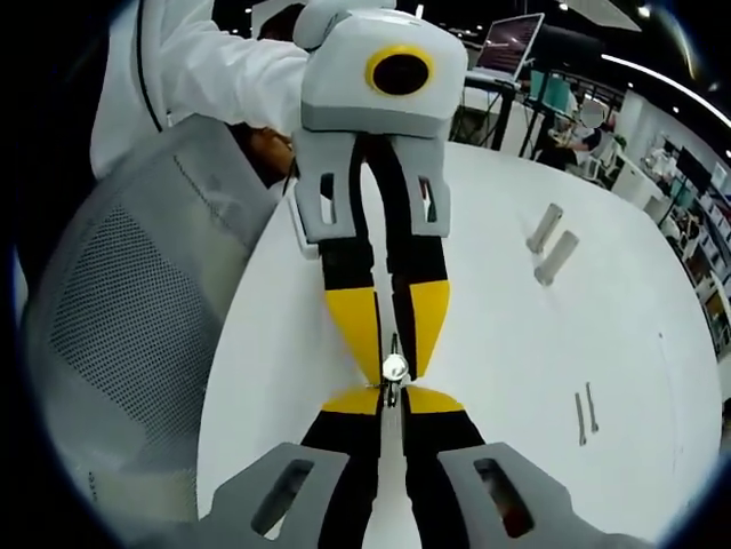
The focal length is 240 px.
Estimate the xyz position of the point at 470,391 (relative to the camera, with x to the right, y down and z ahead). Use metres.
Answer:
(0.067, 0.083, 0.159)

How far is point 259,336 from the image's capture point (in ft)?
0.59

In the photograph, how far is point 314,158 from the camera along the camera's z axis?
0.338 ft

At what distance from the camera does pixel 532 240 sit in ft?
0.84

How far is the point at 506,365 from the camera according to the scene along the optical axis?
6.74 inches

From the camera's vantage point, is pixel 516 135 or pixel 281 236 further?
pixel 516 135

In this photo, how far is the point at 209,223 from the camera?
0.21 m

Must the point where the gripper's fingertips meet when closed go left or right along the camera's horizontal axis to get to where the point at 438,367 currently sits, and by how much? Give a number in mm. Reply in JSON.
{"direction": "right", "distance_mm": 39}

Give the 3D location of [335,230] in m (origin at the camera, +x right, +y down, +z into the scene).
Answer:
(-0.019, -0.021, 0.101)

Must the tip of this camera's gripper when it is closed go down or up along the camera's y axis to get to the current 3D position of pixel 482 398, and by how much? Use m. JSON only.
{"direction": "down", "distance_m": 0.027}

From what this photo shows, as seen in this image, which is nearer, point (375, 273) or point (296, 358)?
point (296, 358)

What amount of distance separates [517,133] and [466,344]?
2.04 metres

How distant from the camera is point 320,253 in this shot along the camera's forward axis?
101 millimetres

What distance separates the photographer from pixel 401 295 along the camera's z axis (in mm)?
116

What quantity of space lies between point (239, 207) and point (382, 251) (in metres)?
0.18

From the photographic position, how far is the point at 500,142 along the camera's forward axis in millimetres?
660

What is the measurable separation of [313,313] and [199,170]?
0.20m

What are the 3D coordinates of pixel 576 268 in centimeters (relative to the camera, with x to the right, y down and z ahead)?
(25.9, -1.6, 24.6)

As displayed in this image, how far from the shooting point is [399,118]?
9.9 cm

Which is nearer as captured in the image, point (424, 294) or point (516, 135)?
point (424, 294)

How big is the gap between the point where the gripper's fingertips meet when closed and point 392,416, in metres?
0.04

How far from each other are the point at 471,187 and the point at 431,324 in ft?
0.99

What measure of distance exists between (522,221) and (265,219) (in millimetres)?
344

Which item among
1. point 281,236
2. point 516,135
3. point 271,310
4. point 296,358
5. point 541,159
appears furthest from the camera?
point 541,159

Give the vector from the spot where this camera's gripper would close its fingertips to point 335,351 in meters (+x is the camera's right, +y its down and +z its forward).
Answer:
(-0.038, -0.008, 0.051)

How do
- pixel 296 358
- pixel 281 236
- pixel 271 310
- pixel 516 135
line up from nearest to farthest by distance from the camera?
pixel 296 358 → pixel 271 310 → pixel 281 236 → pixel 516 135

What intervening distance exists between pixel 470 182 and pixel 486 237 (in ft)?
0.44
